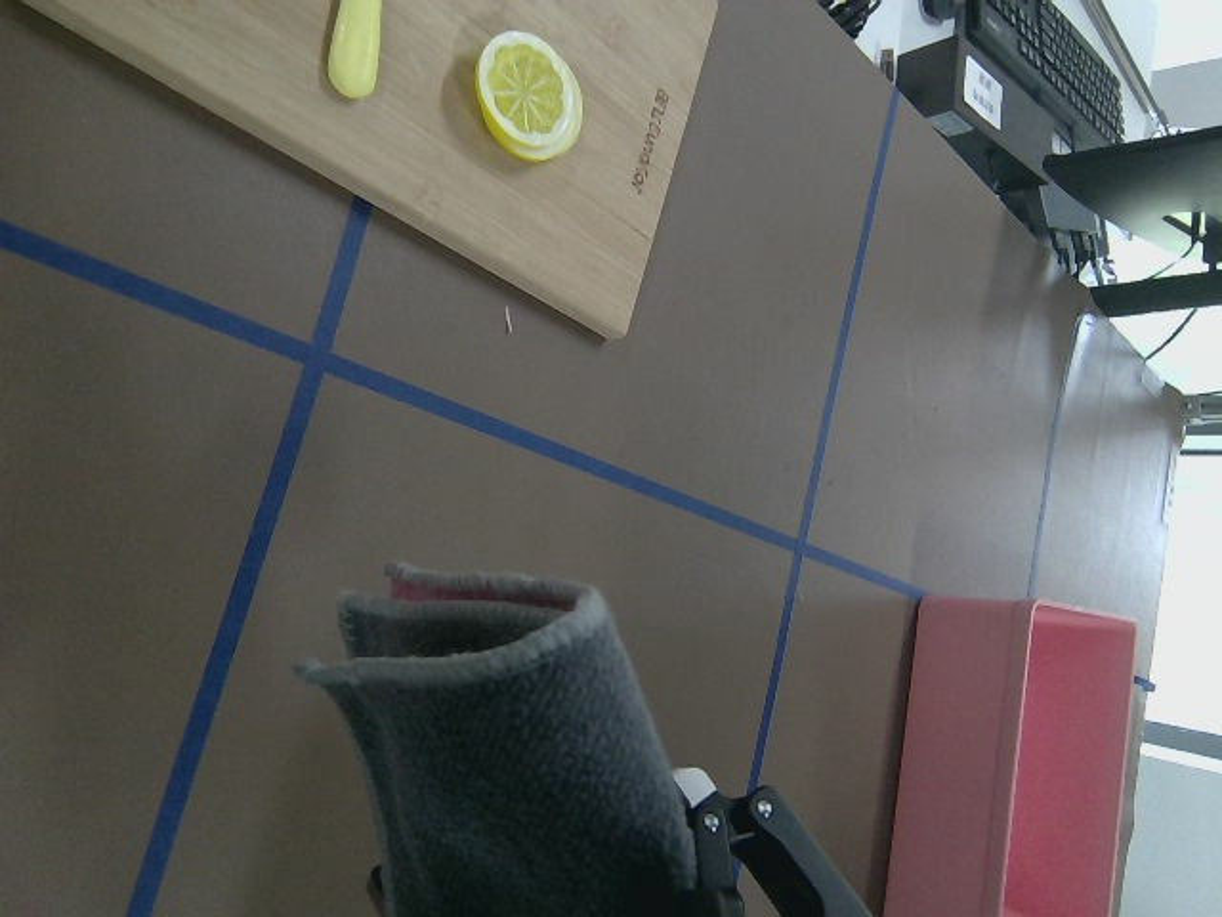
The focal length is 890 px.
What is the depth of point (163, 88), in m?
0.37
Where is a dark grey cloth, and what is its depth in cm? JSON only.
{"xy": [489, 698], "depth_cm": 17.8}
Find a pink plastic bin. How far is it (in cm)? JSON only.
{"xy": [1016, 736], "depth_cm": 68.4}
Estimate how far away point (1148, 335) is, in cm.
114.8
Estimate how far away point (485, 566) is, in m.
0.48
